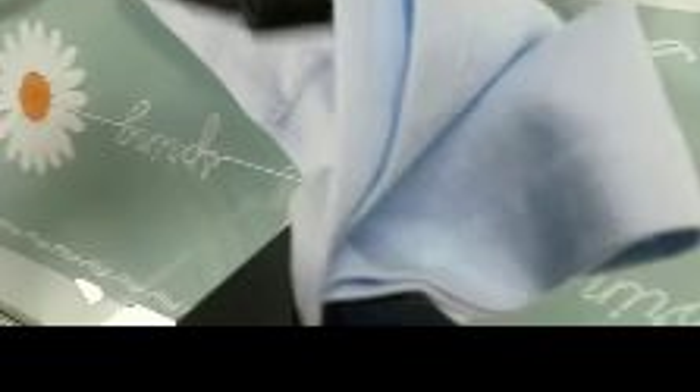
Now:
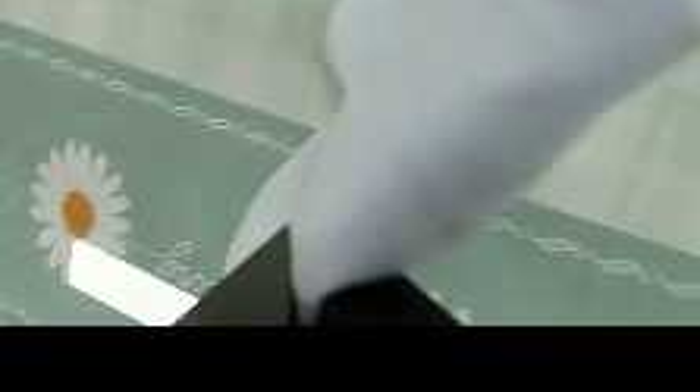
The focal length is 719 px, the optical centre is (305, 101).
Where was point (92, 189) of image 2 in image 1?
[49, 67]
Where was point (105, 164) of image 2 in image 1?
[63, 38]
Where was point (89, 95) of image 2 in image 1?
out of view
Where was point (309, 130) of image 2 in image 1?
out of view
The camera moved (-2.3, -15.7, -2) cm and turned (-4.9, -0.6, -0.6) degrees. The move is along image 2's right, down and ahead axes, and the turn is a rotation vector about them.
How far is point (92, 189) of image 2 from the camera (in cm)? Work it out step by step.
Same point in image 1: (49, 67)
Lens distortion: small
Without the rotation = (49, 67) rotated by (4.9, 0.6, 0.6) degrees = (56, 3)
Parallax in y = 3 − 189 = -186 px
Pixels from centre = 3 − 101 = -98 px
Depth = (focal length × move down − pixels from centre × move ahead) / parallax = (719 × (-15.7) − (-98) × (-2)) / (-186) = (-11288.3 − 196) / (-186) = -11484.3 / (-186) = 61.7 cm
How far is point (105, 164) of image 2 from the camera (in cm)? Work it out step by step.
Same point in image 1: (63, 38)
Lens distortion: small
Without the rotation = (63, 38) rotated by (4.9, 0.6, 0.6) degrees = (70, -27)
Parallax in y = -27 − 164 = -191 px
Pixels from centre = -27 − 101 = -128 px
Depth = (focal length × move down − pixels from centre × move ahead) / parallax = (719 × (-15.7) − (-128) × (-2)) / (-191) = (-11288.3 − 256) / (-191) = -11544.3 / (-191) = 60.4 cm
